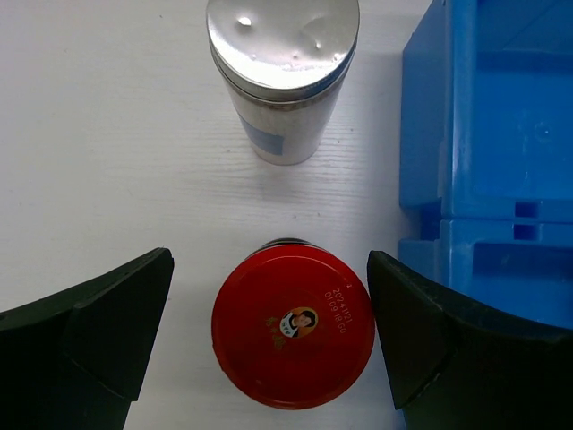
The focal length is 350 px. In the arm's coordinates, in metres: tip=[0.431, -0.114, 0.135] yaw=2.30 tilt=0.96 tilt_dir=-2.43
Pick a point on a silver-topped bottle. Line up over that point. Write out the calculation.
Silver-topped bottle: at (282, 54)
Where the gripper would land: (267, 258)
Gap right in the image: about 0.006 m
Gap up in the image: about 0.075 m
Image right, in the arm's axes = (cos(yaw), sin(yaw)) = (cos(2.30), sin(2.30)) = (-0.666, 0.746)
Image up, in the arm's axes = (-sin(yaw), cos(yaw)) = (-0.746, -0.666)
Move = gap right * image right + gap up * image up = 0.006 * (-0.666, 0.746) + 0.075 * (-0.746, -0.666) = (-0.060, -0.045) m
Goal = tip + move = (0.431, -0.114) + (-0.060, -0.045) = (0.371, -0.159) m
Length of the move = sqrt((-0.060)^2 + (-0.045)^2) = 0.075 m
Lined up before the move (within 0.02 m)? 0.075 >= 0.02, so no
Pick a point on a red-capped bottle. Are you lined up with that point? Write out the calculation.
Red-capped bottle: at (294, 339)
Where the gripper would land: (267, 258)
Gap right in the image: about 0.012 m
Gap up in the image: about -0.031 m
Image right, in the arm's axes = (cos(yaw), sin(yaw)) = (cos(2.30), sin(2.30)) = (-0.666, 0.746)
Image up, in the arm's axes = (-sin(yaw), cos(yaw)) = (-0.746, -0.666)
Move = gap right * image right + gap up * image up = 0.012 * (-0.666, 0.746) + (-0.031) * (-0.746, -0.666) = (0.015, 0.030) m
Goal = tip + move = (0.431, -0.114) + (0.015, 0.030) = (0.446, -0.084) m
Length of the move = sqrt(0.015^2 + 0.030^2) = 0.034 m
Lined up (within 0.02 m)? 0.034 >= 0.02, so no
